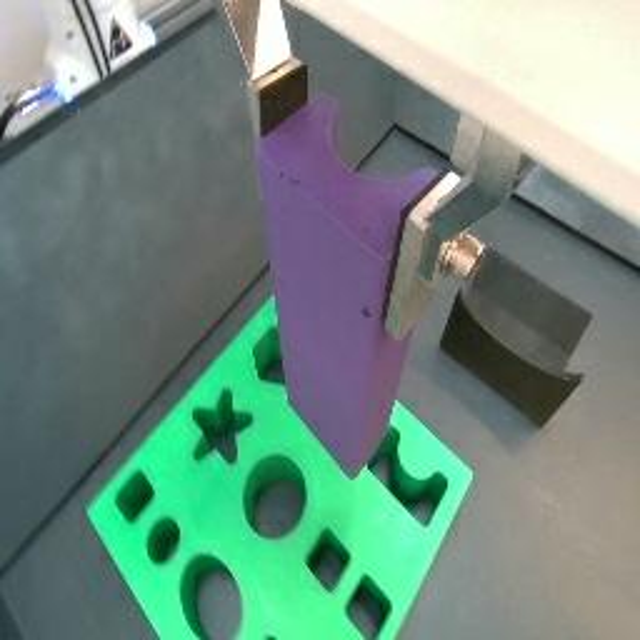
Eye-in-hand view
When the spot at <338, 178> and the spot at <258, 366> are compared by camera distance, the farther is the spot at <258, 366>.
When the spot at <363, 138> and the spot at <213, 198> are compared by camera distance, the farther is the spot at <363, 138>.
When the spot at <171, 228> and the spot at <51, 263> are compared by camera distance, the farther is the spot at <171, 228>.
In camera coordinates, the spot at <613, 506> has a depth of 35.9 cm.
The distance of the spot at <338, 178> from the spot at <213, 198> is about 33.8 cm.
The spot at <171, 228> and the spot at <51, 263> are 11.3 cm apart.
